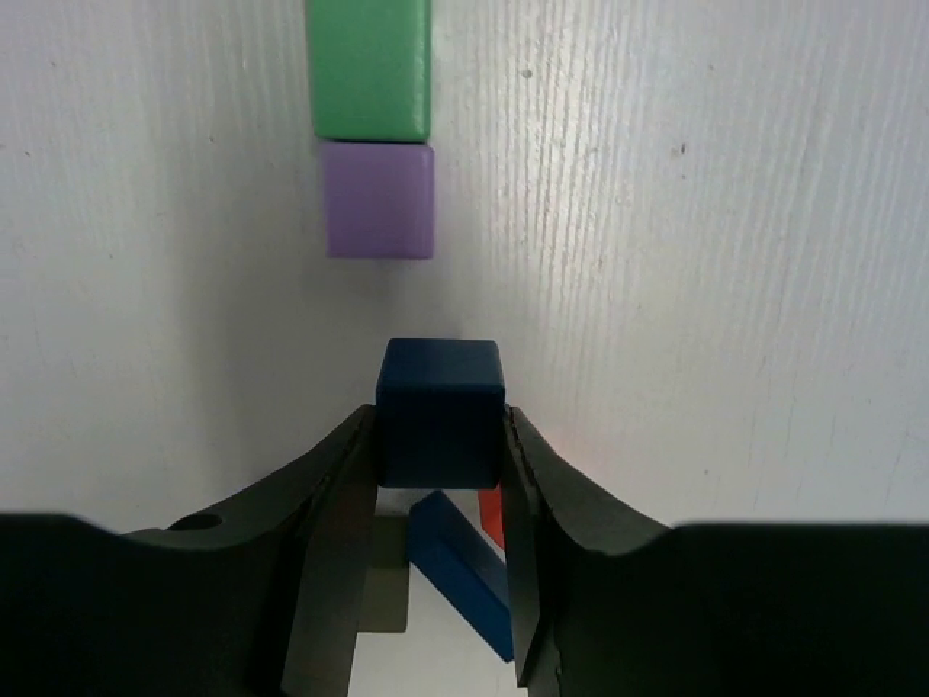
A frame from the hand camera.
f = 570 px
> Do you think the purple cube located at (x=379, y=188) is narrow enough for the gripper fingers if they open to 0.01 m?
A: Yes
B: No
B
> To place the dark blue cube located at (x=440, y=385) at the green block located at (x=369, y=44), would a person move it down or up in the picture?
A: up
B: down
A
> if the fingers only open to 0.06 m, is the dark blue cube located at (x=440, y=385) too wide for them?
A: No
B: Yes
A
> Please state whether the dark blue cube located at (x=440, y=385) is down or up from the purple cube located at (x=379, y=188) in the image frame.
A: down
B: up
A
